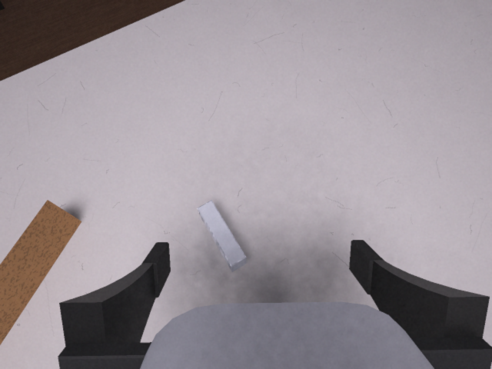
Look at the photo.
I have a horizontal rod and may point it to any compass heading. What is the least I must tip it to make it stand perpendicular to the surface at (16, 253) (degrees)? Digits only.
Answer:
0
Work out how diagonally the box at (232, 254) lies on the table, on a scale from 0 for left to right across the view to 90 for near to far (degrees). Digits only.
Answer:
59
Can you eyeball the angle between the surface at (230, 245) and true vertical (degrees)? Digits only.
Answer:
90
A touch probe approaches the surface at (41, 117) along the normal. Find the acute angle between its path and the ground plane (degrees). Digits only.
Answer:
90
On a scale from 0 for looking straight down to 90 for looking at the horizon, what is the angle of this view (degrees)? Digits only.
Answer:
25
